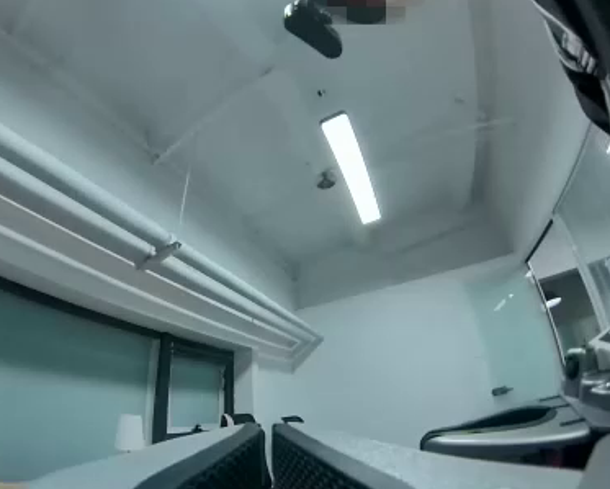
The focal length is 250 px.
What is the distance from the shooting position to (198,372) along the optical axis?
1.979m

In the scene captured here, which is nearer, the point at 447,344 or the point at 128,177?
the point at 128,177

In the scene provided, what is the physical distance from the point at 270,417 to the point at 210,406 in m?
0.696

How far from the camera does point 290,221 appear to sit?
320.7cm

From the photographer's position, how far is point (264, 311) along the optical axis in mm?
2257

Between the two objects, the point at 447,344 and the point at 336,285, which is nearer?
the point at 447,344

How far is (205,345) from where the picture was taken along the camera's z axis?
2106mm

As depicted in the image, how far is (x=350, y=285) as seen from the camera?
343.9 cm

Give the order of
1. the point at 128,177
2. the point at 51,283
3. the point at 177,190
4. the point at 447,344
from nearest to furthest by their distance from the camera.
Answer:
the point at 51,283 → the point at 128,177 → the point at 177,190 → the point at 447,344

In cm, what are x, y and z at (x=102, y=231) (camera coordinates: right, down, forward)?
(-101.0, -11.9, 103.0)

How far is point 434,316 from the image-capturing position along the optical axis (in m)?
2.791

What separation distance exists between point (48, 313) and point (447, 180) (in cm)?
403.5

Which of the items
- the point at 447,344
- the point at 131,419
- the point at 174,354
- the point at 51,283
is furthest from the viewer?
the point at 447,344

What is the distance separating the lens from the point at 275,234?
3.345 meters

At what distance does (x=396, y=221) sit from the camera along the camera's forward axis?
3.570 m

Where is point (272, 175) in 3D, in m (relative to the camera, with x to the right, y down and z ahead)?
(-0.327, -0.722, 2.618)

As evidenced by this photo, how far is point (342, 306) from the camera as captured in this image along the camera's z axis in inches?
129.99

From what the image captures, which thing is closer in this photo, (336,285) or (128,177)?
(128,177)

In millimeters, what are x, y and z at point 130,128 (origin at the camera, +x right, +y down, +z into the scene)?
(-1340, -1016, 1697)

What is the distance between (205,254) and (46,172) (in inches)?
58.33

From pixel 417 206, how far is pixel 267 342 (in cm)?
264.3

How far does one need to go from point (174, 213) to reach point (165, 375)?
1345 millimetres

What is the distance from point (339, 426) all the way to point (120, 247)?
2.884m
